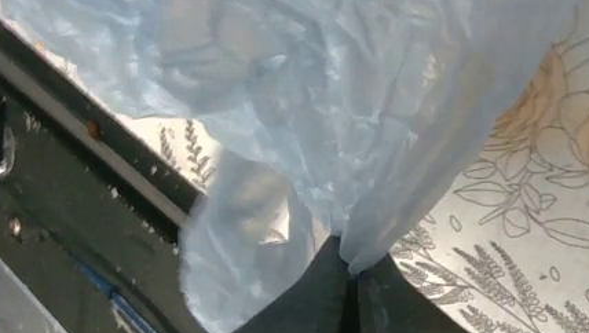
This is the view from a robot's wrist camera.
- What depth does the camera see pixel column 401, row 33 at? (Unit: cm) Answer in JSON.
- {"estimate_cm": 17.3}
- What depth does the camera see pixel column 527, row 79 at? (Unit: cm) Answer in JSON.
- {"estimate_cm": 16.3}
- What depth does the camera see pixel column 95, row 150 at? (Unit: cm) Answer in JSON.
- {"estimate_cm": 32.2}
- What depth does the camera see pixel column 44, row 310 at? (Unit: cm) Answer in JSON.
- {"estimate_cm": 39.5}
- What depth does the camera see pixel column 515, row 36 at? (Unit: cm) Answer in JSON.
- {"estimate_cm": 15.9}
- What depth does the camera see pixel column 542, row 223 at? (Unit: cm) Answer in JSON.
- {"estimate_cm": 17.1}
